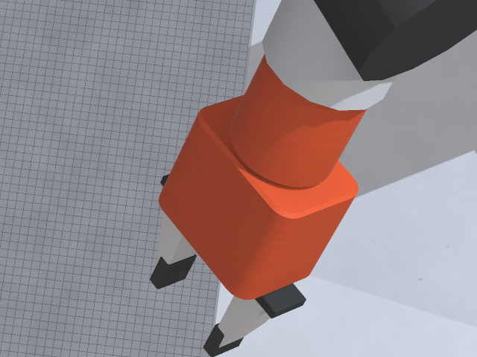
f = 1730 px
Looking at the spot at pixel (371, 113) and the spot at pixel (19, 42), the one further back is the spot at pixel (19, 42).
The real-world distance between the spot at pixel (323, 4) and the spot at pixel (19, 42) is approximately 5ft.
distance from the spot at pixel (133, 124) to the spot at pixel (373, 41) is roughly 5ft
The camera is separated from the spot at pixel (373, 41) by 2ft.
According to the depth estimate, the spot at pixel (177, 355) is 7ft from the camera.
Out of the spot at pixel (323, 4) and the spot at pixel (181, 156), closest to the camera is the spot at pixel (323, 4).
